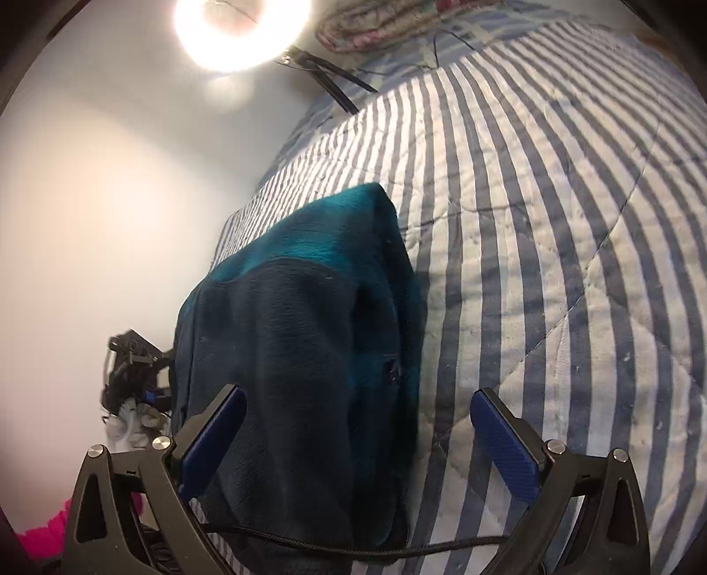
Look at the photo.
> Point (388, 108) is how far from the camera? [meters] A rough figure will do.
0.33 m
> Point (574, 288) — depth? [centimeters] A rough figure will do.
10 cm
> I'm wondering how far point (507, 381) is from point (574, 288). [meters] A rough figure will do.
0.06 m
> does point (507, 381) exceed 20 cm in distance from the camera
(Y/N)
N
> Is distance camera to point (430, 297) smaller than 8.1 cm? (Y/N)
N
